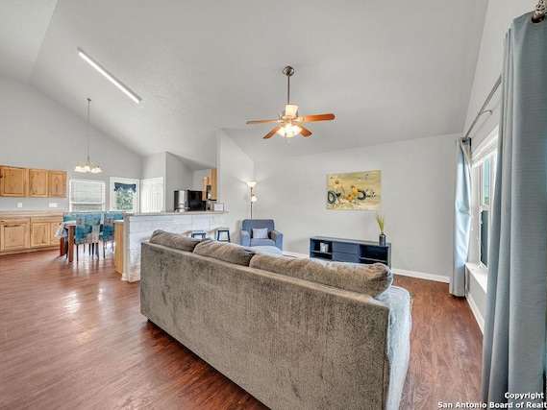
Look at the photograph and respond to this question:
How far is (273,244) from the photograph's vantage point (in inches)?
206

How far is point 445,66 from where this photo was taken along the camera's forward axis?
3.11 metres

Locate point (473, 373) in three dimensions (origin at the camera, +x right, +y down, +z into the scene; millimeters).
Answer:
(1539, 1302, 2009)

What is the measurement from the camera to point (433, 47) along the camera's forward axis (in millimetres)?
2895

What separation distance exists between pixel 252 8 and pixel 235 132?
2.75 m

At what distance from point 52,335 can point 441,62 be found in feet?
16.8

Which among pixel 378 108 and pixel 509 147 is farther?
pixel 378 108

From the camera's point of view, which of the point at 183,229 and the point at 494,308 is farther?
the point at 183,229

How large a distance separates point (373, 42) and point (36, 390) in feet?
14.4

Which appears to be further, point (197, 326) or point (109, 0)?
point (109, 0)

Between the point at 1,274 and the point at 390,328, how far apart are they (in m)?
5.95

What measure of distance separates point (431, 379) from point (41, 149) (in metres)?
8.91

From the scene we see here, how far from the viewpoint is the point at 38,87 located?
6.14 metres

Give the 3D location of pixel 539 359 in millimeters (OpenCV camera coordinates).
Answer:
(1115, 651, 1107)

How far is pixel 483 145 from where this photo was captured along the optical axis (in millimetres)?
2894

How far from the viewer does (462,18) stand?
2569mm

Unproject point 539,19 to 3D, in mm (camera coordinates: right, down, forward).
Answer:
(1177, -824, 1168)

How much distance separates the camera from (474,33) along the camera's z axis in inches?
105

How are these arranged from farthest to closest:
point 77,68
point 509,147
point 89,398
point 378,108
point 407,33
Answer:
point 77,68 > point 378,108 > point 407,33 > point 89,398 > point 509,147

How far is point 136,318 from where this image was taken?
8.70 ft

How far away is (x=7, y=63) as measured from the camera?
206 inches

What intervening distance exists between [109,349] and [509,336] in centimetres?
275

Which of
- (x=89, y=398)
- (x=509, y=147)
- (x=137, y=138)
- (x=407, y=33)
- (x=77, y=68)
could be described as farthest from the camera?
(x=137, y=138)
